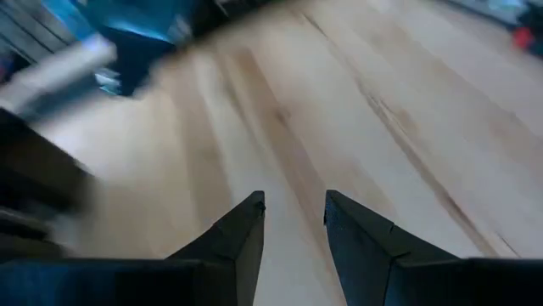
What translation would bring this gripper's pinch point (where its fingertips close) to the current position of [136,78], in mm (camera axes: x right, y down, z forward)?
(-89, -63, 48)

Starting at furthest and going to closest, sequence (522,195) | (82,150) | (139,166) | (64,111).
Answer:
(64,111), (82,150), (139,166), (522,195)

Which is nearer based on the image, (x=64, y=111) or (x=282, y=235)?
(x=282, y=235)

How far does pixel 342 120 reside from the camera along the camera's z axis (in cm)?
29.3

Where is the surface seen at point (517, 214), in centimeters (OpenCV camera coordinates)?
(18.4, 4.5, 20.5)

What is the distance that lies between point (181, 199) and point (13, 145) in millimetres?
157

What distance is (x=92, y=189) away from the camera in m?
0.346

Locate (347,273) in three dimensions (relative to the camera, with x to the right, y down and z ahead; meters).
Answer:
(0.023, 0.036, 0.084)

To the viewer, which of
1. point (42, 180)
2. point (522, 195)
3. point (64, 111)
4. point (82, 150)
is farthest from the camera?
point (64, 111)

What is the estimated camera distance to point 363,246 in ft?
0.238

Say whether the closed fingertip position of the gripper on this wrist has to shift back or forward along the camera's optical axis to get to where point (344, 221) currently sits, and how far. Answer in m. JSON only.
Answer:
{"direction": "back", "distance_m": 0.024}

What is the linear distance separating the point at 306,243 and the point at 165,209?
0.523ft

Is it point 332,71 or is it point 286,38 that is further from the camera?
point 286,38

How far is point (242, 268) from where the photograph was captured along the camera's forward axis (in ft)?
0.203

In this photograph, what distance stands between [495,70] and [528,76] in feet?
0.084

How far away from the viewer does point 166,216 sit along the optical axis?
292 mm

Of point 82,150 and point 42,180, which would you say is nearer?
point 42,180

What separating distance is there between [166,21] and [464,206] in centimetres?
24.8

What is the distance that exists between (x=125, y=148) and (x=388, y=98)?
33.5 cm

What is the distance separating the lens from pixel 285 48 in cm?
38.0

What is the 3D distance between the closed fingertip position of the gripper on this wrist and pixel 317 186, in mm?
156

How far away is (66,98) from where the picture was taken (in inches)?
17.78

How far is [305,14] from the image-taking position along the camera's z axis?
0.409m

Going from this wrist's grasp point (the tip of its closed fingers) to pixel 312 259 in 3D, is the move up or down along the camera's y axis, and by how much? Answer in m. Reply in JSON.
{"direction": "down", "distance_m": 0.068}

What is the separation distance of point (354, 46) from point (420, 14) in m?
0.092

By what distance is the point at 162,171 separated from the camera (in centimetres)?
32.7

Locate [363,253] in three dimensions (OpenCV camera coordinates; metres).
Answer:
(0.024, 0.026, 0.073)
